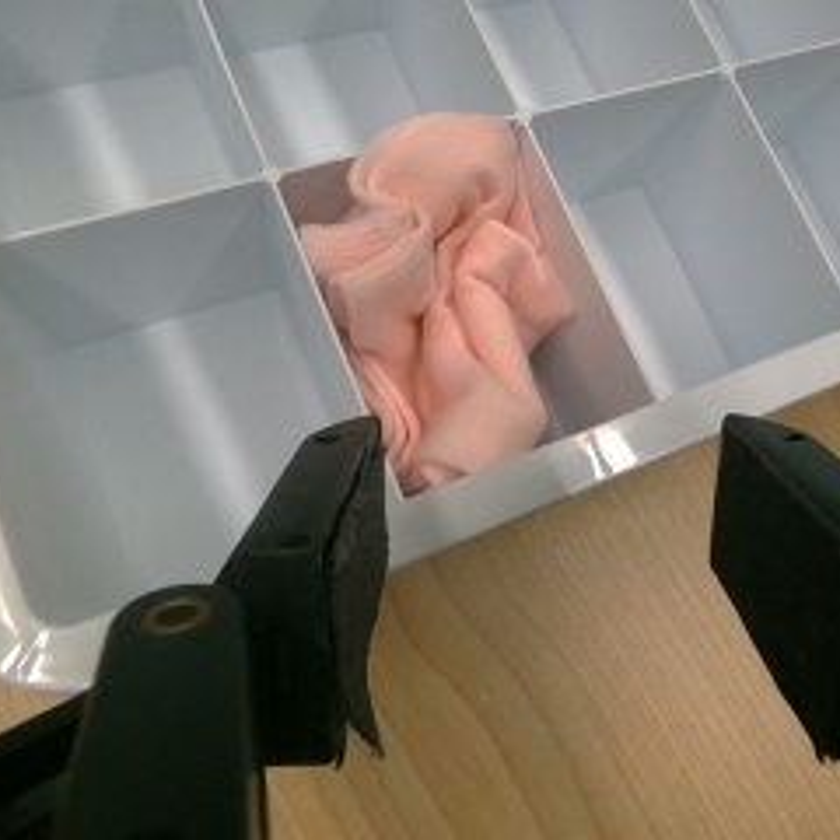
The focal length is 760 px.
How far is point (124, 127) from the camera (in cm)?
20.7
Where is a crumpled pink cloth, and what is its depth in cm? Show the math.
Pixel: (446, 299)
Edge pixels: (340, 333), (547, 256)
Span in pixels = √((547 − 340)² + (333 − 256)²) = 221 px
True span ≈ 5.2 cm
Distance from the camera = focal length × true span ÷ span in pixels = 760 × 5.2 ÷ 221 = 17.9 cm
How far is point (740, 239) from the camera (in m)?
0.208
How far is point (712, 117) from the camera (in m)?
0.202
